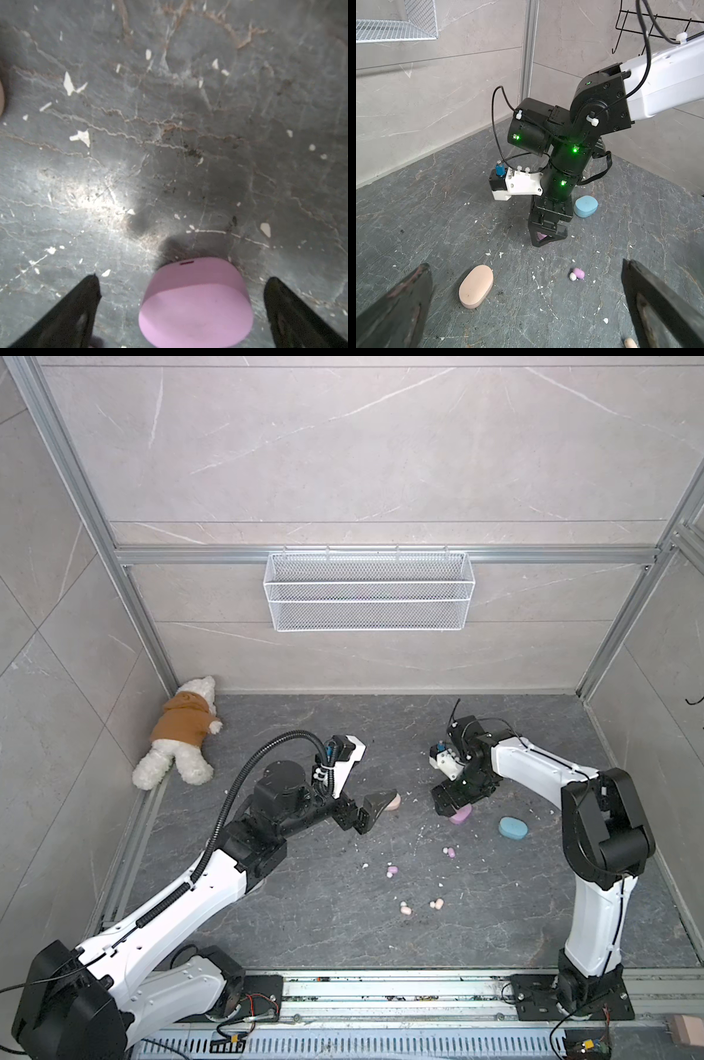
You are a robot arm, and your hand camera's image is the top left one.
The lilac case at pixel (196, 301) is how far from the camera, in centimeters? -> 9.4 cm
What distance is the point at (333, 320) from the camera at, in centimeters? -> 11.9 cm
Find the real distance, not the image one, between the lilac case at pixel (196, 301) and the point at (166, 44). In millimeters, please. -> 115 mm
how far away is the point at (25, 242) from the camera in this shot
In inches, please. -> 5.1 in
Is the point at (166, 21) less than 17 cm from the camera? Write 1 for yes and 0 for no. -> 1
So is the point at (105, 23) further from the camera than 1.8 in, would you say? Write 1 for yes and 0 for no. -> 1
